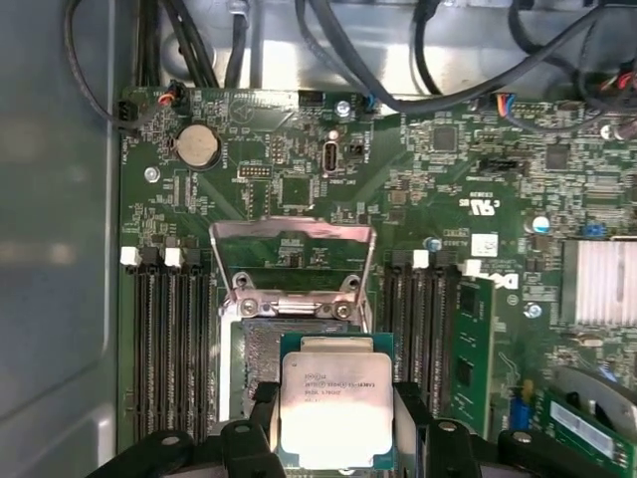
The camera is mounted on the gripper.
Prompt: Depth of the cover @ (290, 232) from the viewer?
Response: ~7.9 in

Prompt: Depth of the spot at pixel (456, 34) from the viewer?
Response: ~8.3 in

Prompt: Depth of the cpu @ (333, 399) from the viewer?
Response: ~5.9 in

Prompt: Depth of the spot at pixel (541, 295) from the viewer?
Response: ~7.9 in

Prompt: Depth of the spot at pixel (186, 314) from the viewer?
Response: ~7.7 in

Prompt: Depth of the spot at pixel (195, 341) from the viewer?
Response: ~7.8 in

